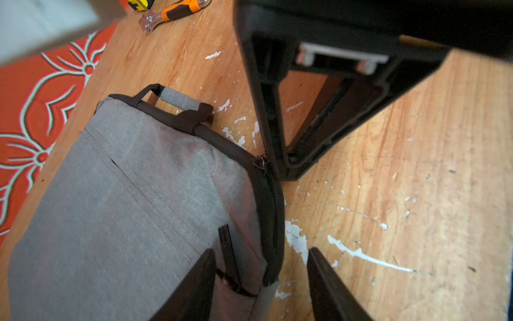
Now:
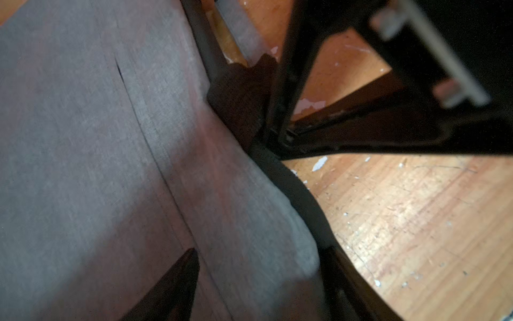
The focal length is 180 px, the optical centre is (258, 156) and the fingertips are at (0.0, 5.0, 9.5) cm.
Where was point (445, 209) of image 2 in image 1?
[400, 130]
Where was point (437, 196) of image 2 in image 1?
[387, 125]
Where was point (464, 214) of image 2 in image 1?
[417, 125]
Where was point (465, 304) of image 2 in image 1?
[472, 199]
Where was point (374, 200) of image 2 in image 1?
[342, 157]
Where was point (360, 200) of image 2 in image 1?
[331, 163]
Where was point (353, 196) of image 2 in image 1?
[325, 163]
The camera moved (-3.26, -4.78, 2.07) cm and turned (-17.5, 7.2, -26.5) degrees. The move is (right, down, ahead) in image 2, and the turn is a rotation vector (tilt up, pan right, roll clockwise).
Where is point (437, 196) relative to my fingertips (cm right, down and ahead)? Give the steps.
Same point in image 1: (387, 125)
Lens distortion: small
Without the rotation = (387, 125) rotated by (17.5, -7.2, 26.5) degrees = (373, 128)
Disparity in y = 128 - 196 = -68 px
Pixels from centre = 128 - 156 = -28 px
Depth = (focal length * move down - pixels from centre * move ahead) / disparity = (180 * (-4.78) - (-28) * 2.07) / (-68) = (-860.4 - (-57.96)) / (-68) = -802.44 / (-68) = 11.8 cm
Right of the camera = (x - centre x) * depth / focal length = (437 - 258) * 11.8 / 180 = 11.7 cm
Down from the camera = (y - centre y) * depth / focal length = (196 - 156) * 11.8 / 180 = 2.6 cm
From the fingertips = (right, down, depth) - fingertips = (11.7, 2.6, 11.8) - (0.0, 5.0, 9.5) = (11.7, -2.4, 2.3) cm
Would the fingertips close on that exact spot? no
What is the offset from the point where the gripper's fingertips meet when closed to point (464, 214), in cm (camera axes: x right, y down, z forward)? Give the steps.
Same point in image 1: (417, 125)
Lens distortion: small
Without the rotation = (417, 125) rotated by (17.5, -7.2, 26.5) degrees = (395, 140)
Disparity in y = 140 - 214 = -74 px
Pixels from centre = 140 - 156 = -16 px
Depth = (focal length * move down - pixels from centre * move ahead) / disparity = (180 * (-4.78) - (-16) * 2.07) / (-74) = (-860.4 - (-33.12)) / (-74) = -827.28 / (-74) = 11.2 cm
Right of the camera: about 12.9 cm
Down from the camera: about 3.4 cm
From the fingertips = (right, down, depth) - fingertips = (12.9, 3.4, 11.2) - (0.0, 5.0, 9.5) = (12.9, -1.6, 1.7) cm
Would the fingertips close on that exact spot? no
